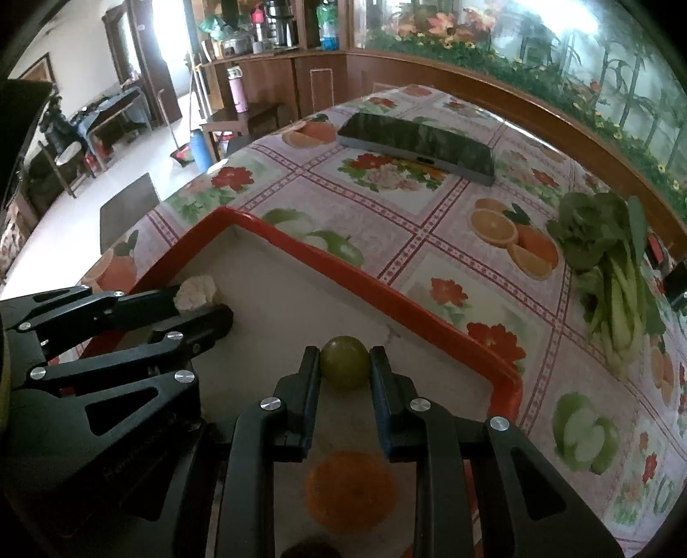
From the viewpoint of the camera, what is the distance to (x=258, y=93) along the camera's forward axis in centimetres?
106.1

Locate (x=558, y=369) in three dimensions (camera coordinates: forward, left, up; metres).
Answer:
(0.118, -0.136, -0.052)

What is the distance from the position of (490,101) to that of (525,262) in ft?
3.017

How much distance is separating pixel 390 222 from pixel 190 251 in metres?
0.137

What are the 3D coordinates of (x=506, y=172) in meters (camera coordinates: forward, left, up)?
(0.222, -0.174, 0.121)

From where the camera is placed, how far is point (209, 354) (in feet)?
0.421

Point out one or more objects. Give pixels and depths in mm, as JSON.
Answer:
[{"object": "phone", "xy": [417, 148], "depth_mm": 222}, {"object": "red-rimmed tray", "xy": [387, 288], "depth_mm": 117}, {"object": "small green fruit", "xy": [345, 363], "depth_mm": 107}, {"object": "orange", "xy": [350, 489], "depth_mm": 74}]

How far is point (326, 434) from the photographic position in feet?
0.356

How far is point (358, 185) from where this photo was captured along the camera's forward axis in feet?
0.664

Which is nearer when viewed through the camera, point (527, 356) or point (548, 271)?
point (527, 356)

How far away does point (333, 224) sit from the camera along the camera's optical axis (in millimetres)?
180

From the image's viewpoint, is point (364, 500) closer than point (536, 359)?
Yes

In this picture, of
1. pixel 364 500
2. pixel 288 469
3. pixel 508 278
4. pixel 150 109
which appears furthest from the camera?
pixel 150 109

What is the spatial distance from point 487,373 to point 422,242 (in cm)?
9.7

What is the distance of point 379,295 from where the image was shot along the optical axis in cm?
12.2

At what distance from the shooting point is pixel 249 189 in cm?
19.9

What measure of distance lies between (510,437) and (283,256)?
5.46 inches

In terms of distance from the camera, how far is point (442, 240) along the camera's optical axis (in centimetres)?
17.2
